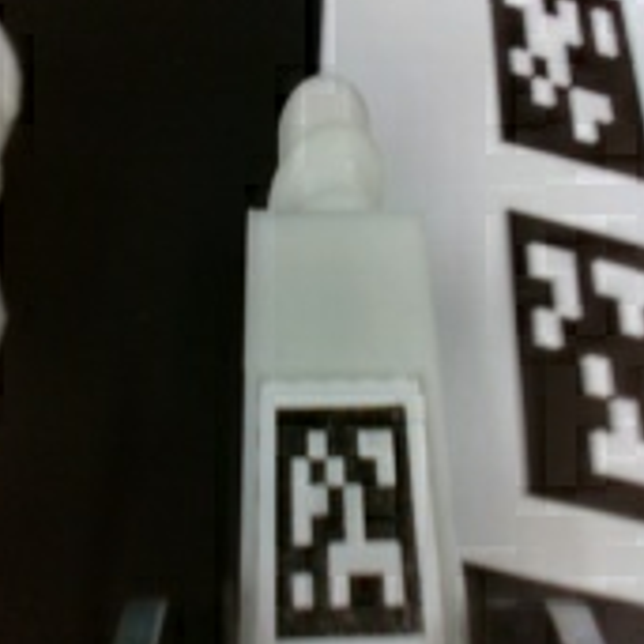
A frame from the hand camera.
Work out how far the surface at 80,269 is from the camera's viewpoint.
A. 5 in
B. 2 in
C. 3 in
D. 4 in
A
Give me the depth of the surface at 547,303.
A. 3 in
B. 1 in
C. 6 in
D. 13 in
C
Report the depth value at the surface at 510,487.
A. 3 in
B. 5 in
B
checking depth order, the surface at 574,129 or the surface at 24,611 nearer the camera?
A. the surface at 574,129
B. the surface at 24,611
B
